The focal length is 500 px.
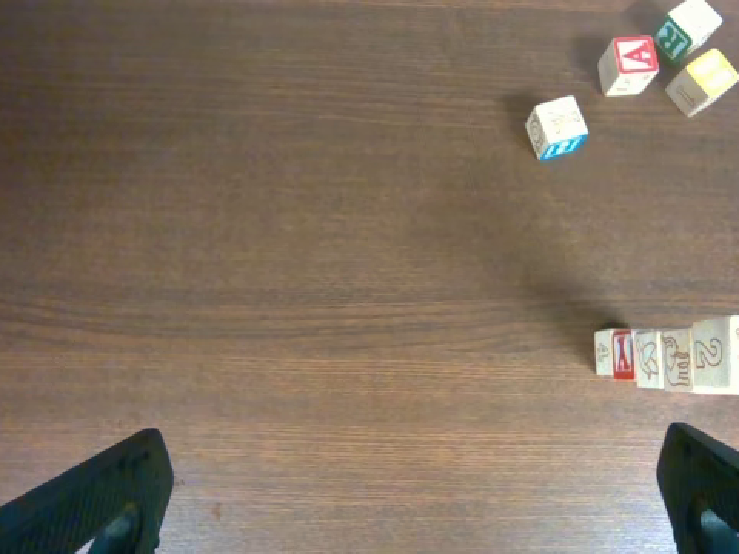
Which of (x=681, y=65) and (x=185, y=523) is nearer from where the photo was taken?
(x=185, y=523)

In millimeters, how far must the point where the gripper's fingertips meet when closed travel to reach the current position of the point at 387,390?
253

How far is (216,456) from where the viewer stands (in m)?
0.34

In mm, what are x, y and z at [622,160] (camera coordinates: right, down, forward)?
(193, -89, 363)

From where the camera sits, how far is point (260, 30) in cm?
40.3

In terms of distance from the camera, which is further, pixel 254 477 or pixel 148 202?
pixel 148 202

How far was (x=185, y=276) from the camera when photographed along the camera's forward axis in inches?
14.51

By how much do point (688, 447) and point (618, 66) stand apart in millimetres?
346

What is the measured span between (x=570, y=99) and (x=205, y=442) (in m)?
0.35

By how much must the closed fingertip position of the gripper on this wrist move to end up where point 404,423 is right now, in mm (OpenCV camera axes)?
(16, 66, 244)

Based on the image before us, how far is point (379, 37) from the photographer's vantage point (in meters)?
0.40

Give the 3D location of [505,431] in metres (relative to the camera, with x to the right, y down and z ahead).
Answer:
(0.093, 0.106, 0.333)

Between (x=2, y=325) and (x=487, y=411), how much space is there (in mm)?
342

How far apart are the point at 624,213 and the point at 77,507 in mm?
373

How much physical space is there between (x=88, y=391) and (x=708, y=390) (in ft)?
1.22

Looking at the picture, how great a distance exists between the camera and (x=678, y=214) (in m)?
0.35

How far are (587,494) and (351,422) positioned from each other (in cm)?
16.6

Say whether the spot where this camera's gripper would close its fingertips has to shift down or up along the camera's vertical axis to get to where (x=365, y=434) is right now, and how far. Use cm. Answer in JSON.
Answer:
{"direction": "down", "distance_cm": 7.3}

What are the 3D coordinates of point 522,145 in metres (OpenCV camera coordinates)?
(0.117, -0.100, 0.371)

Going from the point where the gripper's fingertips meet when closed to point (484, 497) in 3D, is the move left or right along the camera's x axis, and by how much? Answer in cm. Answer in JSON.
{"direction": "right", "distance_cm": 6.8}

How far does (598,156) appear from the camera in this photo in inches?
14.37

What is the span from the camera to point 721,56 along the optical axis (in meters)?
0.34

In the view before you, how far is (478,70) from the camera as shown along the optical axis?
385 mm

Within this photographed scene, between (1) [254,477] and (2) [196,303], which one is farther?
(2) [196,303]

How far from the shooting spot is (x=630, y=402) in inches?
13.00
